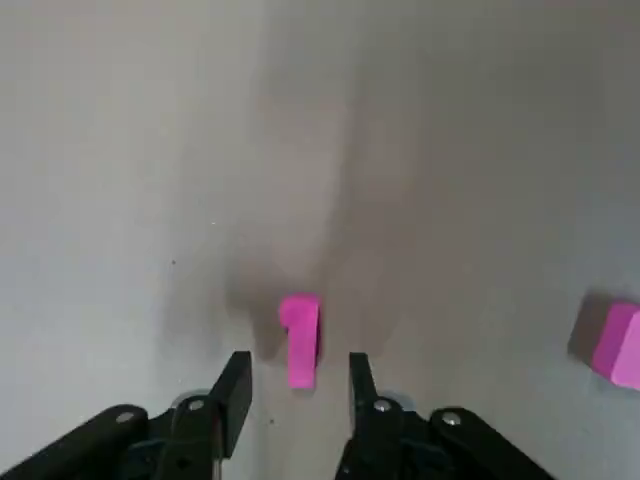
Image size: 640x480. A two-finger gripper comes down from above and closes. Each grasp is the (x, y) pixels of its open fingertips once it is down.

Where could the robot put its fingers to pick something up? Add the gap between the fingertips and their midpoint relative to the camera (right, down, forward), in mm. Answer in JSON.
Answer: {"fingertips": [[255, 335], [343, 339]], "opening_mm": 38, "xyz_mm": [-10, 40, 168]}

